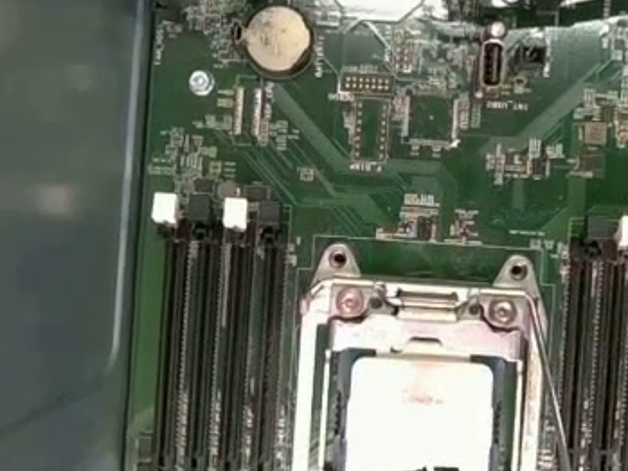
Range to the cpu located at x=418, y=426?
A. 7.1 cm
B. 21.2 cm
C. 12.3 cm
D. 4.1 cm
B.
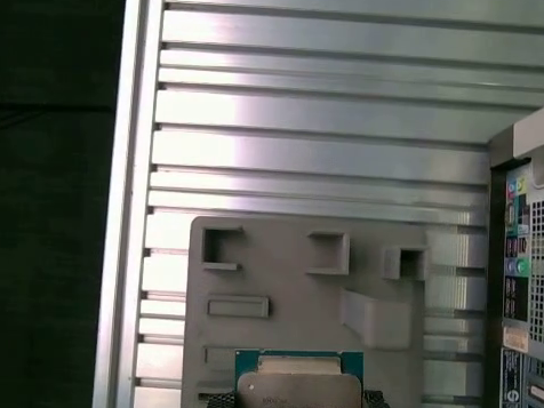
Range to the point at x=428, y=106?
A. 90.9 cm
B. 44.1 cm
B.
